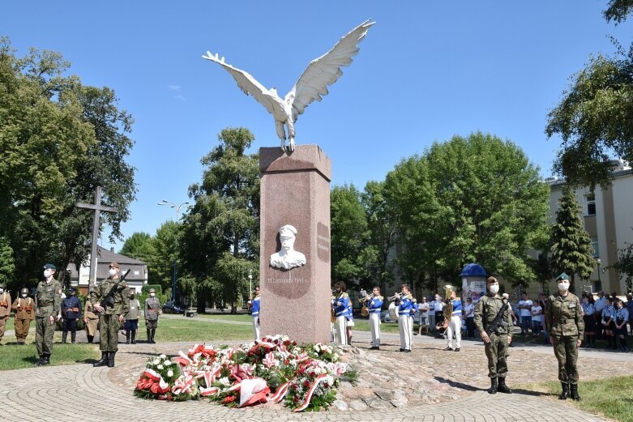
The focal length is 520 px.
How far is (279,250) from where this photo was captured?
10.1 m

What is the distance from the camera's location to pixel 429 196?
116 feet

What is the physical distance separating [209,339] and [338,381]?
1127 cm

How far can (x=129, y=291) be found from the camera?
431 inches

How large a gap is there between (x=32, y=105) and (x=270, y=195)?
29462 millimetres

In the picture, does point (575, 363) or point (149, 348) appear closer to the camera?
point (575, 363)

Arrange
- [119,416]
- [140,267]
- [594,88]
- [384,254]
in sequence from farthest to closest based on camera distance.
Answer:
1. [140,267]
2. [384,254]
3. [594,88]
4. [119,416]

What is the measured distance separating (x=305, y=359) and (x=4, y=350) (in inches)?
379

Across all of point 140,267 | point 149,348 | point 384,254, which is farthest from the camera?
point 140,267

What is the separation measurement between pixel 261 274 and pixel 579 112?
514 inches

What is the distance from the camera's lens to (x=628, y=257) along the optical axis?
20453 mm

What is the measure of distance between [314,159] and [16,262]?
33957mm

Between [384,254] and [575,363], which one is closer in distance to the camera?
[575,363]

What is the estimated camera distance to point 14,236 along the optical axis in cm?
3462

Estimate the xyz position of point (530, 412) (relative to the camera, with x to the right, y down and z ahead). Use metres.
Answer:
(2.96, 2.79, 7.12)

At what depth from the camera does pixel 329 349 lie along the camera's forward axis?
8.48m

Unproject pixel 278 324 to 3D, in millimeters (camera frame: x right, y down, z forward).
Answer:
(-721, 2148, 9766)

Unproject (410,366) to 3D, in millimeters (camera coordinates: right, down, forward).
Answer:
(1838, 3042, 10086)

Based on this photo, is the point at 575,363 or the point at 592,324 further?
the point at 592,324

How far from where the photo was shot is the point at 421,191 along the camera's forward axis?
119ft

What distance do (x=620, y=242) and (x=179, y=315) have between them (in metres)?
35.0

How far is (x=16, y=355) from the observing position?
12055 millimetres

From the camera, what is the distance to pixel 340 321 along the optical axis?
14219 mm
